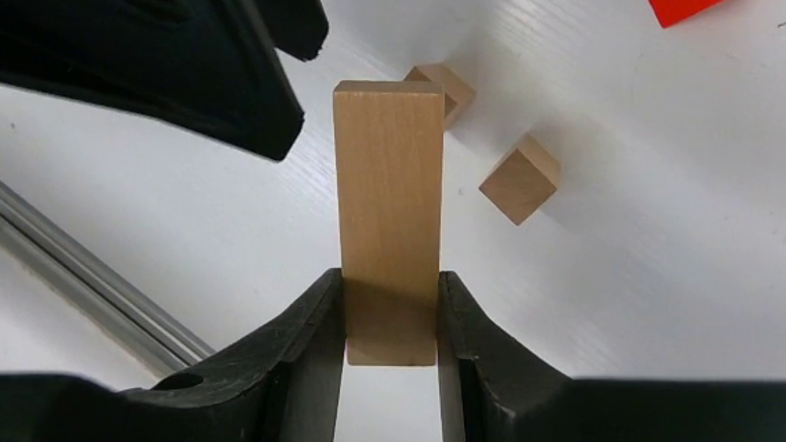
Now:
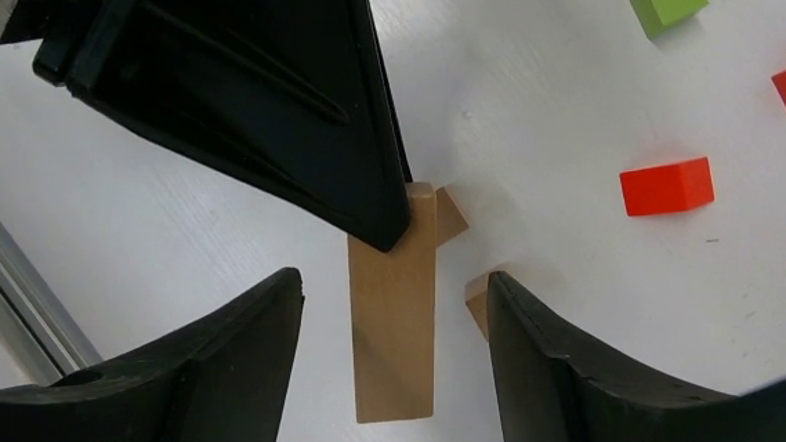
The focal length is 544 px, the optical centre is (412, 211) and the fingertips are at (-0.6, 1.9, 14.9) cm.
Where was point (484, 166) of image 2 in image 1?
[473, 23]
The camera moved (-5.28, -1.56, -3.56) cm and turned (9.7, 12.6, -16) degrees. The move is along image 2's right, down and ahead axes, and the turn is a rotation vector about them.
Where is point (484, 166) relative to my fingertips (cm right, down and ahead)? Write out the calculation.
Same point in image 1: (473, 23)
Lens distortion: small
With the camera's turn undone = (473, 23) rotated by (-9.7, -12.6, 16) degrees = (389, 128)
Shift in x = 389 - 484 = -95 px
Pixels from centre = 389 - 412 = -23 px
Depth = (focal length * move right - pixels from centre * move ahead) / shift = (544 * (-5.28) - (-23) * (-3.56)) / (-95) = (-2872.32 - 81.88) / (-95) = -2954.2 / (-95) = 31.1 cm
Right of the camera = (x - centre x) * depth / focal length = (484 - 412) * 31.1 / 544 = 4.1 cm
Down from the camera = (y - centre y) * depth / focal length = (166 - 211) * 31.1 / 544 = -2.6 cm
From the fingertips = (right, down, depth) - fingertips = (4.1, -2.6, 31.1) - (-0.6, 1.9, 14.9) = (4.7, -4.5, 16.2) cm
Between the fingers? no
